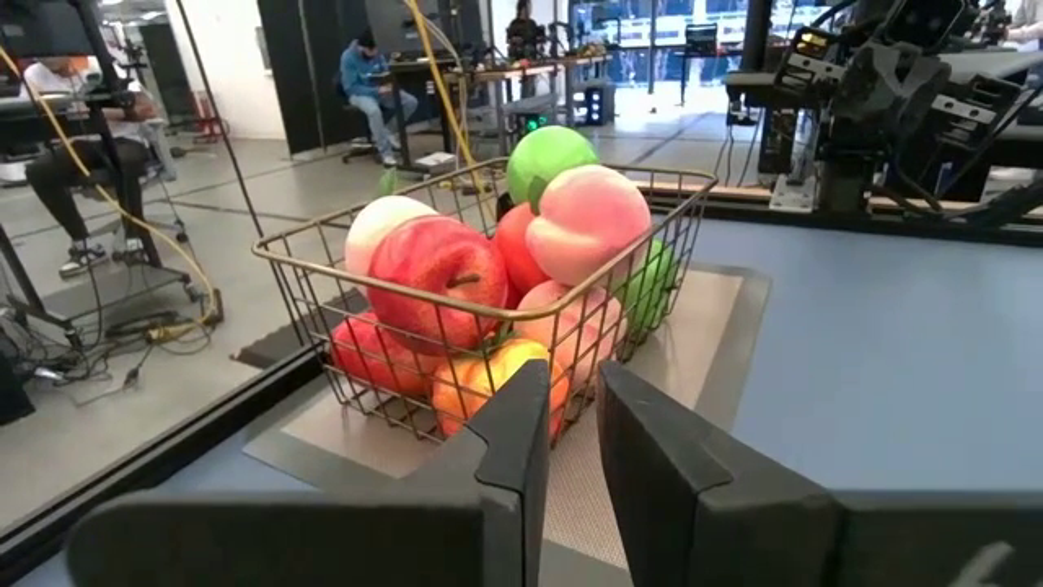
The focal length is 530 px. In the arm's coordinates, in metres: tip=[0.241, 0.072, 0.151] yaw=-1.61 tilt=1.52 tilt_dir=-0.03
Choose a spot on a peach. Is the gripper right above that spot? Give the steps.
Peach: at (595, 214)
Spot straight below the gripper: below the picture
Gap right in the picture ≈ 0.029 m
Gap up in the picture ≈ 0.213 m
Picture right, in the arm's axes = (cos(yaw), sin(yaw)) = (cos(-1.61), sin(-1.61)) = (-0.039, -0.999)
Picture up, in the arm's axes = (-sin(yaw), cos(yaw)) = (0.999, -0.039)
Move = gap right × picture right + gap up × picture up = 0.029 × (-0.039, -0.999) + 0.213 × (0.999, -0.039) = (0.212, -0.037) m
Target = tip + move = (0.241, 0.072) + (0.212, -0.037) = (0.453, 0.035) m
Length of the move = √(0.212² + (-0.037)²) = 0.215 m
Lined up (within 0.02 m)? 0.215 ≥ 0.02, so no
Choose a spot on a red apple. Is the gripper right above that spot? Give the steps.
Red apple: at (527, 274)
Spot straight below the gripper: below the picture
Gap right in the picture ≈ -0.015 m
Gap up in the picture ≈ 0.249 m
Picture right, in the arm's axes = (cos(yaw), sin(yaw)) = (cos(-1.61), sin(-1.61)) = (-0.039, -0.999)
Picture up, in the arm's axes = (-sin(yaw), cos(yaw)) = (0.999, -0.039)
Move = gap right × picture right + gap up × picture up = -0.015 × (-0.039, -0.999) + 0.249 × (0.999, -0.039) = (0.249, 0.005) m
Target = tip + move = (0.241, 0.072) + (0.249, 0.005) = (0.490, 0.077) m
Length of the move = √(0.249² + 0.005²) = 0.249 m
Lined up (within 0.02 m)? 0.249 ≥ 0.02, so no
